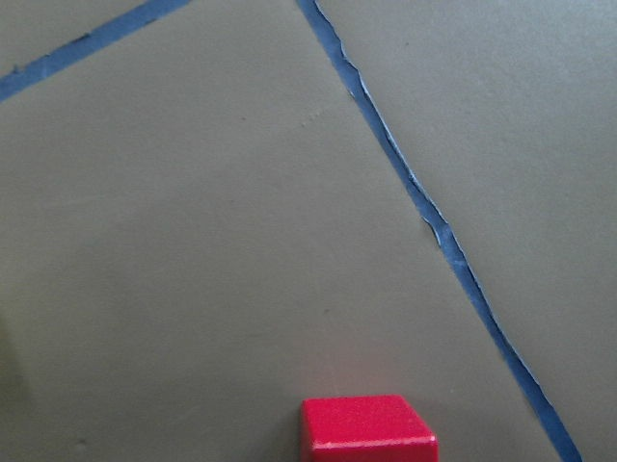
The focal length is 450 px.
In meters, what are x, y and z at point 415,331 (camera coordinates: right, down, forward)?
(0.049, 0.045, 0.206)

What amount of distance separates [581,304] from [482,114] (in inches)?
4.07

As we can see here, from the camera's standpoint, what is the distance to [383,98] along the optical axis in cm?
21.5

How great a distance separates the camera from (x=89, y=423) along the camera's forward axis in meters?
0.199

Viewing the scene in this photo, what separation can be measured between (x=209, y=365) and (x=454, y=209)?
0.134 m

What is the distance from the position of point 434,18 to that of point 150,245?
0.173 metres

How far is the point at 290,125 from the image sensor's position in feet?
0.686

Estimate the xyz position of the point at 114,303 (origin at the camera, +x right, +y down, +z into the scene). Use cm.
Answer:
(-8.7, 3.1, 20.1)

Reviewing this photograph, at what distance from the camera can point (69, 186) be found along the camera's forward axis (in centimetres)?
20.0

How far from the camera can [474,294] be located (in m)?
0.205

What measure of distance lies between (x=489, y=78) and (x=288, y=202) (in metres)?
0.116

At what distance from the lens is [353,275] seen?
0.205 meters

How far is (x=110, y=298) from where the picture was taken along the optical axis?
0.658ft

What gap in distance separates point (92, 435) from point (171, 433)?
35 mm

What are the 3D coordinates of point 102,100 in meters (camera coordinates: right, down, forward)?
(-0.093, -0.060, 0.202)

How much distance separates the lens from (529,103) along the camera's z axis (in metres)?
0.220

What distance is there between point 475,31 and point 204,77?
0.133 m

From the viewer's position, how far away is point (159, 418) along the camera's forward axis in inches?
7.90
